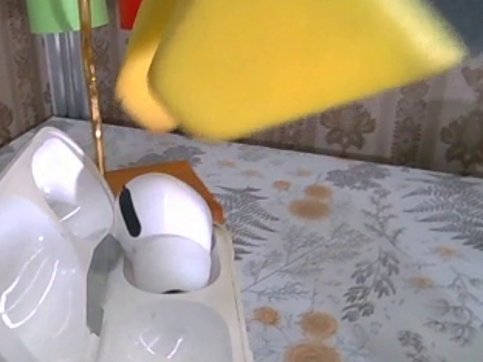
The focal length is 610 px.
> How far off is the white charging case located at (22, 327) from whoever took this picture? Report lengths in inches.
I'd estimate 2.4 inches.
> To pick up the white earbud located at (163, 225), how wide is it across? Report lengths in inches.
roughly 0.6 inches
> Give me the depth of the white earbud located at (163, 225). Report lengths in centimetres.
9.2 centimetres, roughly.
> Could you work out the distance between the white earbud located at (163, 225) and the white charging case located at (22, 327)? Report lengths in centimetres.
approx 3.5 centimetres
